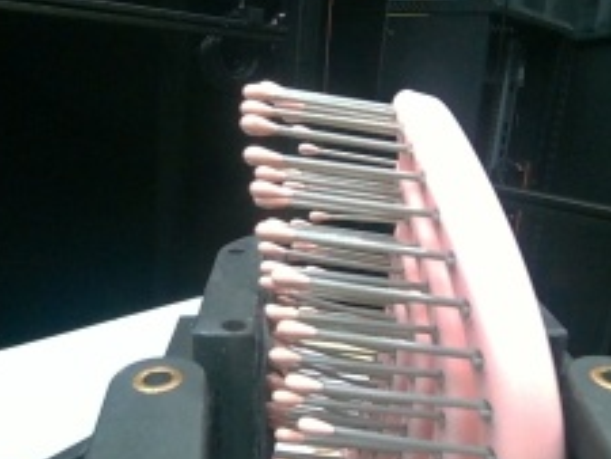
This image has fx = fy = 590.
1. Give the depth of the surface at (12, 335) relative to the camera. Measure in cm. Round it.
125 cm
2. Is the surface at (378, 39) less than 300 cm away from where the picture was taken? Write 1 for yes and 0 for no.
1
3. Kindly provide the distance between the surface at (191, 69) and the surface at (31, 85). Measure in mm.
379 mm
